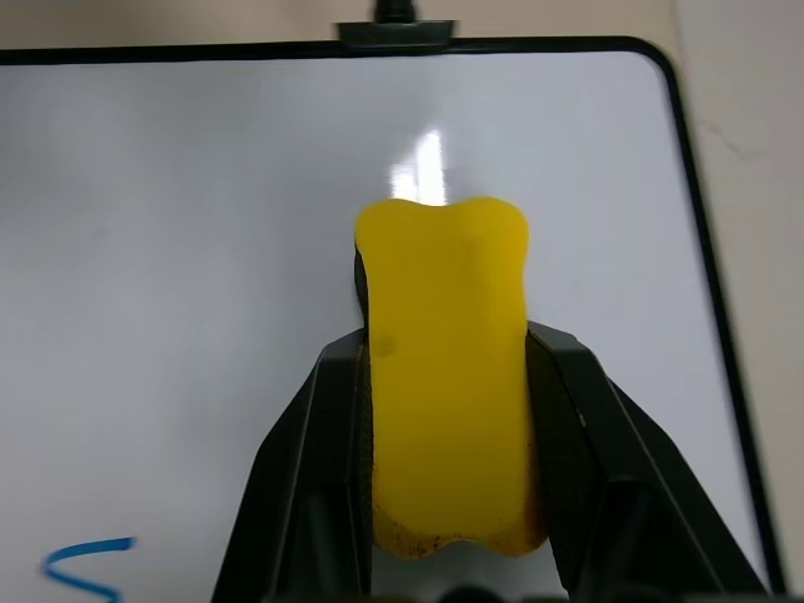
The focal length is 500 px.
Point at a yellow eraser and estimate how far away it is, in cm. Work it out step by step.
Pixel: (444, 391)
Opposite edges: (440, 203), (459, 541)
Size in pixels = √((459 - 440)² + (541 - 203)²) = 339 px
Real size ≈ 6.1 cm
Depth = focal length · real size / size in pixels = 500 · 6.1 / 339 = 9.0 cm
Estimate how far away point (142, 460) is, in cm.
10.8
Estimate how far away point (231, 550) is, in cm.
5.7
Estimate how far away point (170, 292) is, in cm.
11.6
